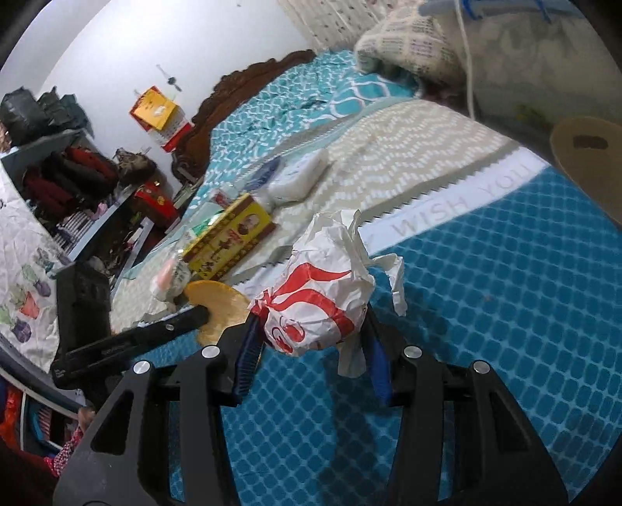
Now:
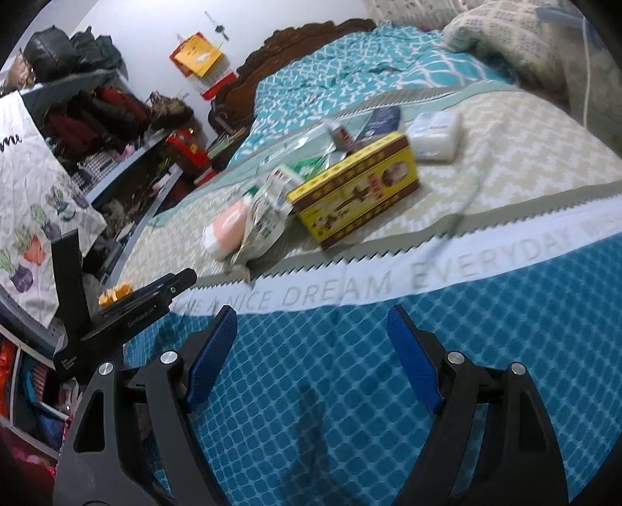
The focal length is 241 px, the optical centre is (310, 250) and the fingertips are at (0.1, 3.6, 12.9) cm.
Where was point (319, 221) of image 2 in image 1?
[202, 267]
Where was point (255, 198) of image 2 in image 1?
[177, 254]
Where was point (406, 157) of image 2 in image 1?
[254, 210]
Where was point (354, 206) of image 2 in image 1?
[223, 253]
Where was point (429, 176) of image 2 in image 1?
[285, 216]
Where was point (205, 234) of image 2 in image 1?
[153, 282]
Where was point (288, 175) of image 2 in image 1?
[191, 236]
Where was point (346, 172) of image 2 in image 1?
[211, 232]
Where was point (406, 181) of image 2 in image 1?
[260, 227]
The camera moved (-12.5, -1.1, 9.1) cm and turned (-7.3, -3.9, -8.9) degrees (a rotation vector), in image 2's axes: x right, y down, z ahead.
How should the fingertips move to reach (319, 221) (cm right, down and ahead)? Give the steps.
Match in image 1: (202, 267)
Lens distortion: too large to triangulate
Depth ≈ 20.3 cm
Right of the camera = (x - centre x) * depth / focal length = (319 - 310) * 20.3 / 241 = 0.8 cm
Down from the camera = (y - centre y) * depth / focal length = (221 - 250) * 20.3 / 241 = -2.4 cm
From the fingertips = (right, down, depth) - fingertips = (0.8, -2.4, 20.3) - (0.1, 3.6, 12.9) = (0.7, -6.0, 7.4) cm
Would closing now pinch that exact spot? no
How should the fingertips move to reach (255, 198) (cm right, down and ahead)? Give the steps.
Match in image 1: (177, 254)
Lens distortion: too large to triangulate
Depth ≈ 26.3 cm
Right of the camera ≈ -6.2 cm
Down from the camera ≈ -5.9 cm
From the fingertips = (right, down, depth) - fingertips = (-6.2, -5.9, 26.3) - (0.1, 3.6, 12.9) = (-6.3, -9.5, 13.4) cm
Would closing now pinch that exact spot? no
